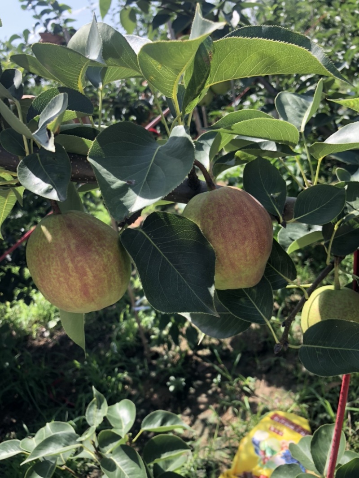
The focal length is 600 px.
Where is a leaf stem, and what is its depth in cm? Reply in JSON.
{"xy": [22, 121], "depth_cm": 50.5}
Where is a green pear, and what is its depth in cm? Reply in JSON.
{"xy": [78, 262], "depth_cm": 47.7}
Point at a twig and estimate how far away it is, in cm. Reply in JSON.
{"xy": [299, 308], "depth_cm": 53.5}
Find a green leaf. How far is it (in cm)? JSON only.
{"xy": [267, 55], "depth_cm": 42.5}
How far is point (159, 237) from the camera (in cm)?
45.6
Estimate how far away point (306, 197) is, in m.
0.52
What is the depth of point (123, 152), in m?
0.42
